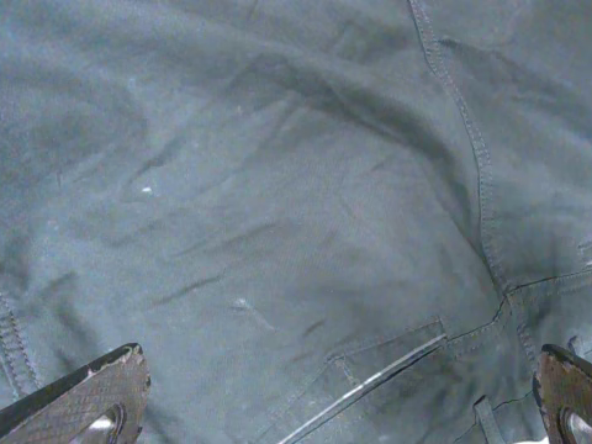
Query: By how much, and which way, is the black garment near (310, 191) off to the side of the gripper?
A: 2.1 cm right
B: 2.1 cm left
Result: B
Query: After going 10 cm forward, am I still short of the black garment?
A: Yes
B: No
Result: A
